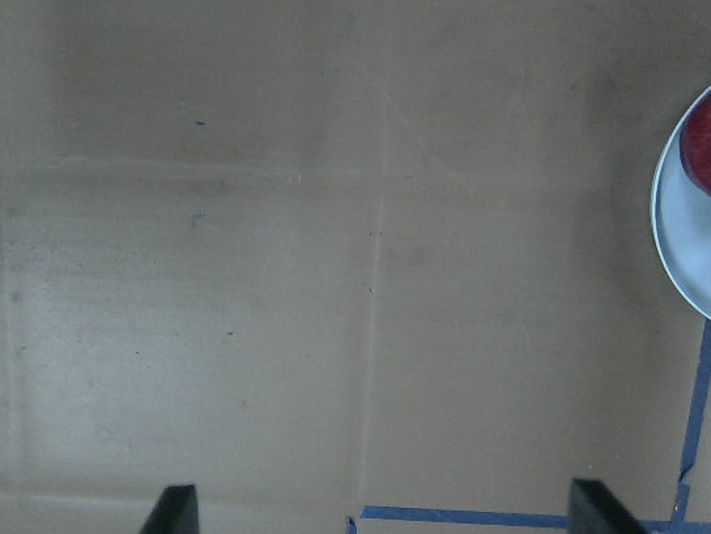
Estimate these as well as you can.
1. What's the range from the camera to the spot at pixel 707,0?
The camera sees the spot at pixel 707,0 at a depth of 39 centimeters.
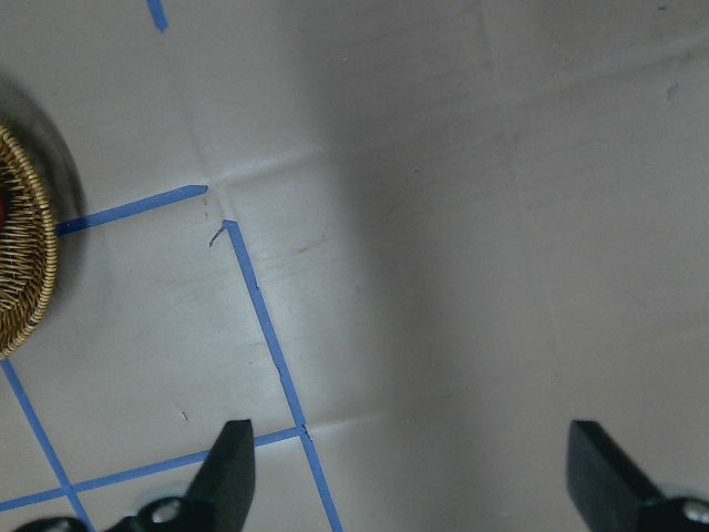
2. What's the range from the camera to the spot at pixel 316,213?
The camera sees the spot at pixel 316,213 at a depth of 43 centimeters.
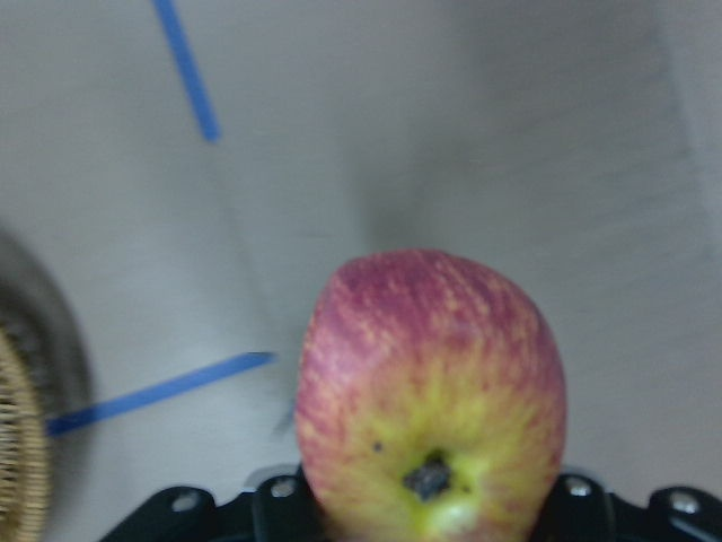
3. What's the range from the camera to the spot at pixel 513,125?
The camera sees the spot at pixel 513,125 at a depth of 28 centimeters.
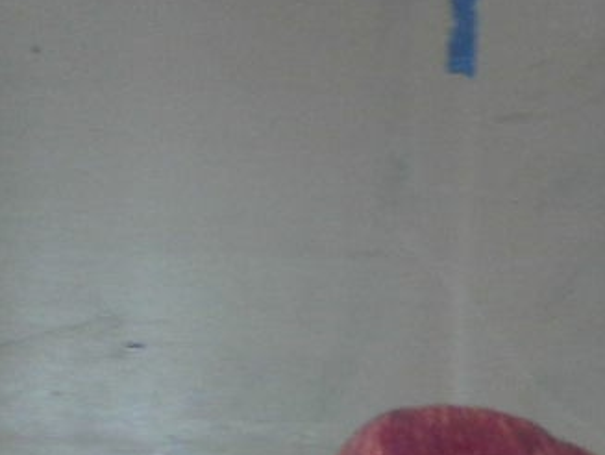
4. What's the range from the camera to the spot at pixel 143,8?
The camera sees the spot at pixel 143,8 at a depth of 31 centimeters.
